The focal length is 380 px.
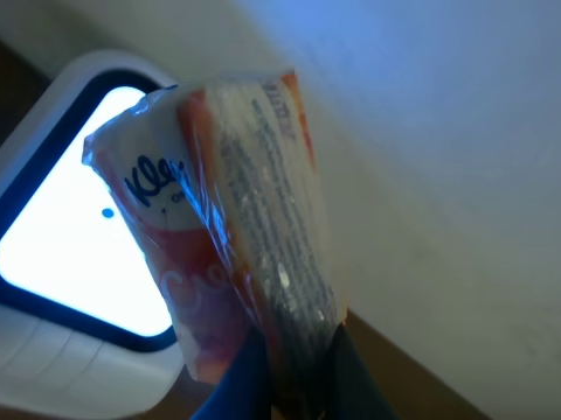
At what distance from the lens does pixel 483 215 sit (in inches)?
8.49

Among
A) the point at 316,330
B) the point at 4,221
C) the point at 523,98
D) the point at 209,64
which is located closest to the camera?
the point at 316,330

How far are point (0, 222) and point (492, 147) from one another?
0.200 meters

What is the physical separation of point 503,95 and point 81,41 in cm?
19.8

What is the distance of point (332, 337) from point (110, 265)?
8.7cm

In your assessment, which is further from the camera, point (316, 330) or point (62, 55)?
point (62, 55)

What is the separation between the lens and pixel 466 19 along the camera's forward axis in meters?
0.141

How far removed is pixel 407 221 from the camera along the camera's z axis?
0.771ft

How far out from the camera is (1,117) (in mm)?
185

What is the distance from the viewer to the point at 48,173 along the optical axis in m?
0.122

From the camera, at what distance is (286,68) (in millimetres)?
174

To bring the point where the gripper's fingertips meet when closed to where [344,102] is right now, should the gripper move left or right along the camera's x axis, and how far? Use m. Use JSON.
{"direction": "right", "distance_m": 0.028}

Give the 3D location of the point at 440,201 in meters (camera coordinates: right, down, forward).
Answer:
(0.092, -0.005, 0.216)

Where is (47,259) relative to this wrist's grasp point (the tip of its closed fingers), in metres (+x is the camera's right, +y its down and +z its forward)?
(-0.076, -0.019, 0.025)

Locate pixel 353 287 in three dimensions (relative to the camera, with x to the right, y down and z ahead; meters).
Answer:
(0.061, 0.064, 0.312)

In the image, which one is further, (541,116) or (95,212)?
(541,116)

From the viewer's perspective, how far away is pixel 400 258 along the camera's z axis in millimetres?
266

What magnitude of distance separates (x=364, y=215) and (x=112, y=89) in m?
0.161

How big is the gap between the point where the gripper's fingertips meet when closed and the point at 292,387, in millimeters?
18

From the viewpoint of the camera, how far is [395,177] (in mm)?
210

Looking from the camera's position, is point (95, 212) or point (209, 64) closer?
point (95, 212)

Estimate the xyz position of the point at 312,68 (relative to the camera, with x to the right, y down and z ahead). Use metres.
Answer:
(0.015, -0.064, 0.171)

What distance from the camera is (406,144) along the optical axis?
191 mm

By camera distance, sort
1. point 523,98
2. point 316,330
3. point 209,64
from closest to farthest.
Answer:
1. point 316,330
2. point 523,98
3. point 209,64

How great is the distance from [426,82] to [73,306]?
0.162 meters

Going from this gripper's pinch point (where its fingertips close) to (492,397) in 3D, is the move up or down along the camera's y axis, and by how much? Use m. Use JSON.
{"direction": "down", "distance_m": 0.185}
